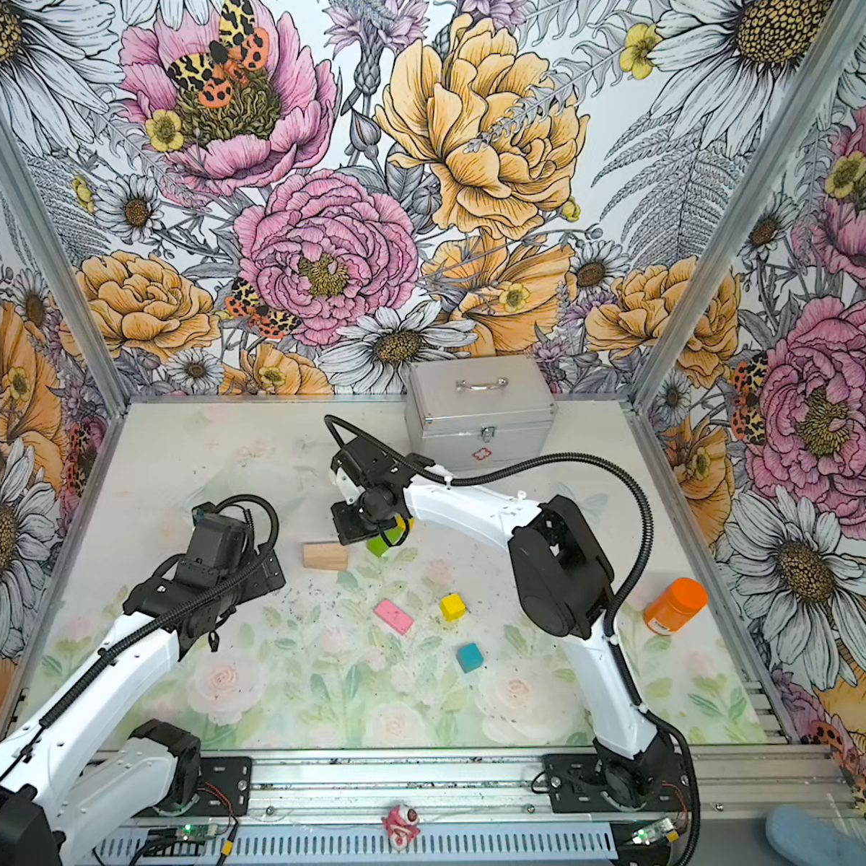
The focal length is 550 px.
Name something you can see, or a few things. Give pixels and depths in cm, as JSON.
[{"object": "natural wood block", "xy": [313, 555], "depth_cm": 94.9}, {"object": "pink rectangular block", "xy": [400, 621], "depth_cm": 90.6}, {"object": "aluminium base rail", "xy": [825, 775], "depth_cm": 77.9}, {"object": "orange cup", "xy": [675, 607], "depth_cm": 83.1}, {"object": "teal cube", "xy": [470, 656], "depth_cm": 86.8}]
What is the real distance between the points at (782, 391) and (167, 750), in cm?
103.1
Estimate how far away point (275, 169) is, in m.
0.899
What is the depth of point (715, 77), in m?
0.802
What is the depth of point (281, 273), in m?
1.037
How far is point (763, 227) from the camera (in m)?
0.908
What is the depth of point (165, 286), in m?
1.058
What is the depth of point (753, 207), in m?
0.909
